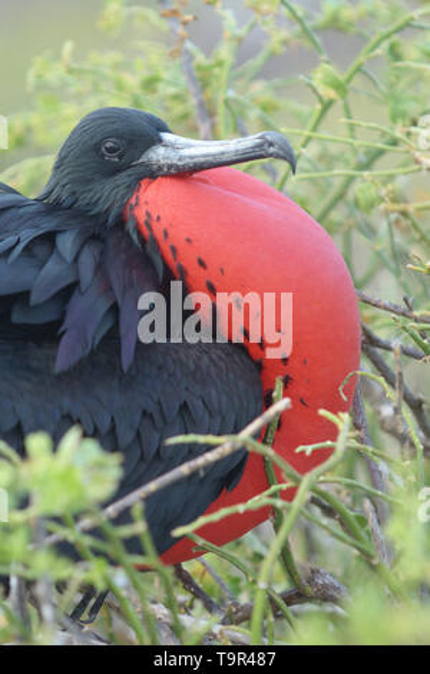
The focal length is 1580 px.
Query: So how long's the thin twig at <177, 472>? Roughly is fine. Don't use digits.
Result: Eighteen centimetres
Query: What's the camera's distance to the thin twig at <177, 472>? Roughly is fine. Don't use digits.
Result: One hundred one centimetres
